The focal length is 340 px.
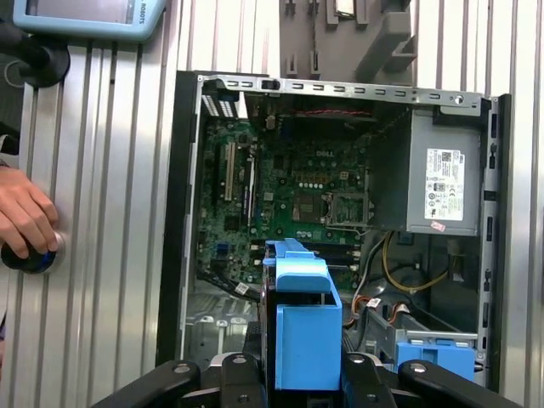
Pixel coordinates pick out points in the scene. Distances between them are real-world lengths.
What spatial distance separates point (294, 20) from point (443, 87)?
26.0 cm

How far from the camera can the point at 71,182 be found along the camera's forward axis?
0.52 meters

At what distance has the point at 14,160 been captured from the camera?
25.38 inches

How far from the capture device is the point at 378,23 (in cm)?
52.9

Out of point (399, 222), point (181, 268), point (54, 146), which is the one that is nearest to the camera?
point (181, 268)

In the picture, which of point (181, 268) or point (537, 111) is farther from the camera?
point (537, 111)

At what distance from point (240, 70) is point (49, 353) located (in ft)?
1.74

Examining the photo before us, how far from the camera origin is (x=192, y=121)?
0.36m

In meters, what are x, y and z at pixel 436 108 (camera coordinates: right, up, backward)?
(0.181, 0.108, -0.364)

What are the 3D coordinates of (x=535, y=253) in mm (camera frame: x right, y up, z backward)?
(420, -72, -527)

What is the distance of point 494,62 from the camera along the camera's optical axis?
538 millimetres

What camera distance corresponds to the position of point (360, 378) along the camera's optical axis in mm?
99

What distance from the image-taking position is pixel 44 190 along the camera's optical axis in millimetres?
523

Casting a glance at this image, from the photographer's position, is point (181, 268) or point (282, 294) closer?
point (282, 294)

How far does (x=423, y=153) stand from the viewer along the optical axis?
1.214 ft

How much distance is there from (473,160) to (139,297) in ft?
1.61

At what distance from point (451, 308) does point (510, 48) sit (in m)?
0.43
